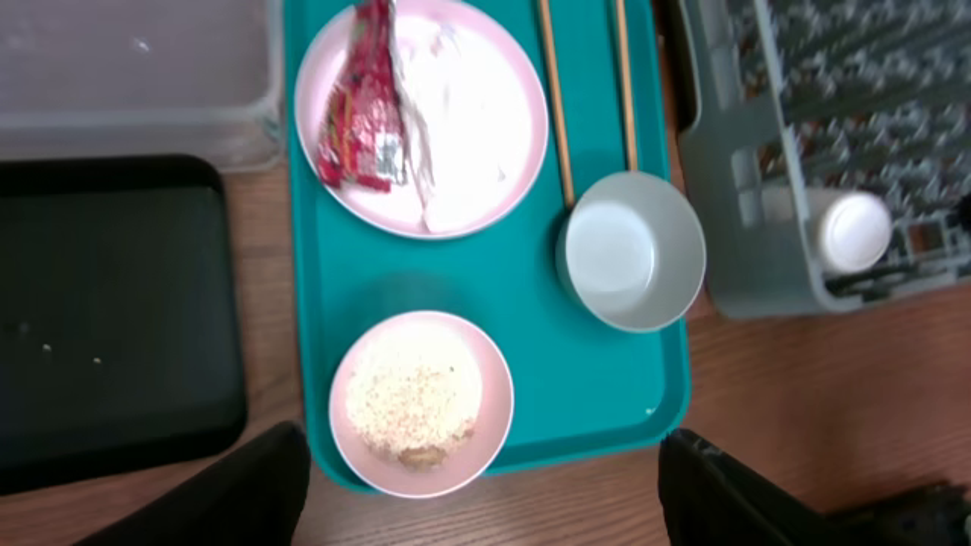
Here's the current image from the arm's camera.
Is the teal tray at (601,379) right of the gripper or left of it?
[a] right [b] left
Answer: [a]
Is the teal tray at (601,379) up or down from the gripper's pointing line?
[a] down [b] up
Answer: [a]
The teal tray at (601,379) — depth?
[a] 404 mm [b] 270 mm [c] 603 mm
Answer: [a]
